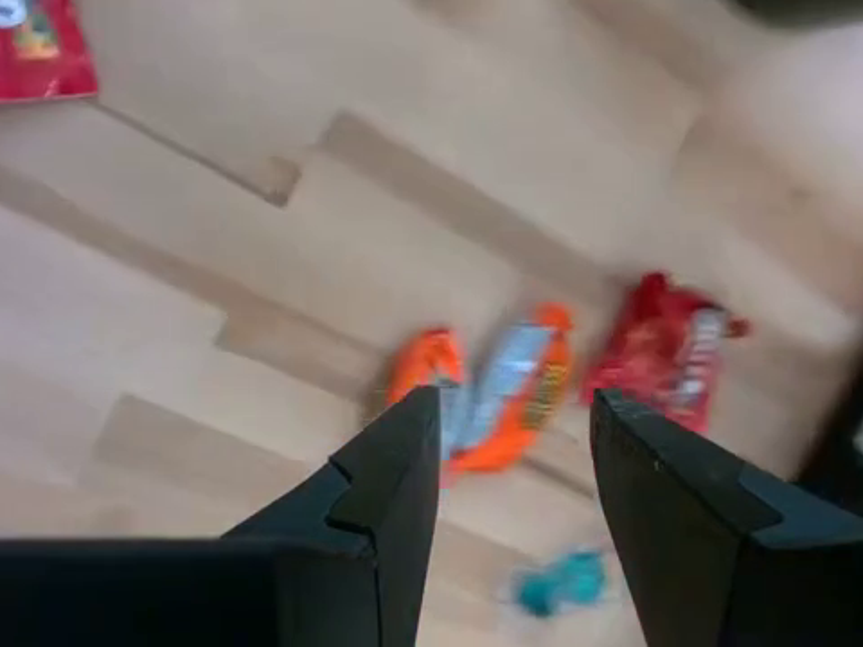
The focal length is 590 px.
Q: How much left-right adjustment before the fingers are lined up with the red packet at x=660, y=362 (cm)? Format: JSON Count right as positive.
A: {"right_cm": 7}
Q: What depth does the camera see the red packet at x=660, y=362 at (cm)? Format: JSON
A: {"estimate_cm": 25}
